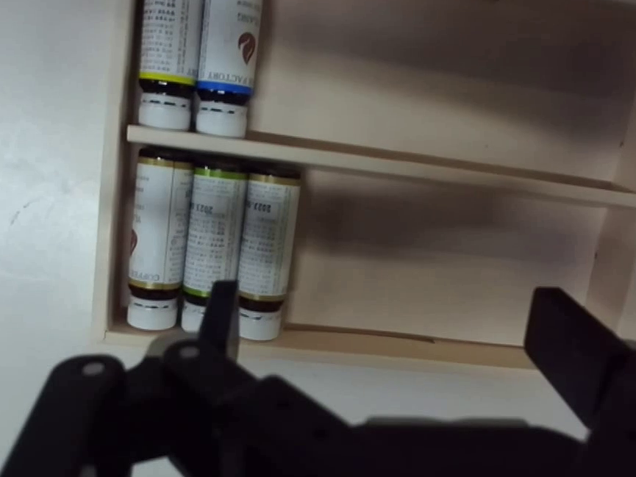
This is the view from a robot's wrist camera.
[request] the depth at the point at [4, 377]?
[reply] Roughly 24.5 cm from the viewpoint.
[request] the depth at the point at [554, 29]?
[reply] Roughly 26.7 cm from the viewpoint.
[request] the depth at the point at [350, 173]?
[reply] Roughly 25.5 cm from the viewpoint.
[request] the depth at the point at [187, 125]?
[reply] Roughly 22.6 cm from the viewpoint.
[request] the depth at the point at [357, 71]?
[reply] Roughly 25.2 cm from the viewpoint.
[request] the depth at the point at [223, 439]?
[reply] Roughly 9.6 cm from the viewpoint.
